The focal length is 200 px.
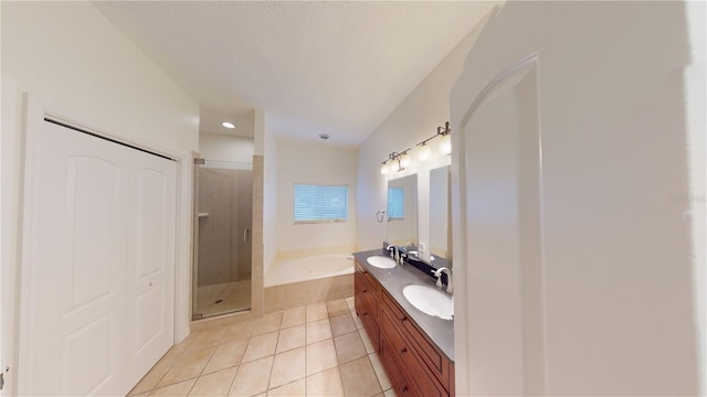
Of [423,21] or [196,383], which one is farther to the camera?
[196,383]

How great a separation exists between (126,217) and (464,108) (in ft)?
7.01

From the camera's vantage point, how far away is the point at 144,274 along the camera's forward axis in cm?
157

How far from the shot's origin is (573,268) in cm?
26

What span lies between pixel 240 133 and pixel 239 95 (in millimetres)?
1086

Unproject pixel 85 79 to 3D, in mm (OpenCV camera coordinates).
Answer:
(-1536, -681, 1131)

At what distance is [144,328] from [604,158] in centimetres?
264

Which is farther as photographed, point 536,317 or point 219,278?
point 219,278

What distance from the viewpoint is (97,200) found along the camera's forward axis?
4.00ft

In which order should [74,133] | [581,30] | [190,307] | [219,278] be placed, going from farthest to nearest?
1. [219,278]
2. [190,307]
3. [74,133]
4. [581,30]

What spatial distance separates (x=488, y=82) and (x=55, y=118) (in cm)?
192

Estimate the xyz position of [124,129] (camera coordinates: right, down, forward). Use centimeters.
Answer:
(-156, -47, 135)

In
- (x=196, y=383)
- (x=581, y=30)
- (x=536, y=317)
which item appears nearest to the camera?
(x=581, y=30)

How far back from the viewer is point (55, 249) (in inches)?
40.3

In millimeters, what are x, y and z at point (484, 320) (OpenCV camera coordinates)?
(296, 276, 446)

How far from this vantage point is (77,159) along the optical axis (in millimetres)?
1116

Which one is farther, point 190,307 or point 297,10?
point 190,307

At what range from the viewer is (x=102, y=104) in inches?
47.8

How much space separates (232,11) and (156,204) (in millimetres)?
1577

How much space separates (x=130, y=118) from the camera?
4.56 ft

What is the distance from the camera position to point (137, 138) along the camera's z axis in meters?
1.43

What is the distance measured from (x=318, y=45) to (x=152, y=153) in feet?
5.27

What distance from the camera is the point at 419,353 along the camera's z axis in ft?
3.58
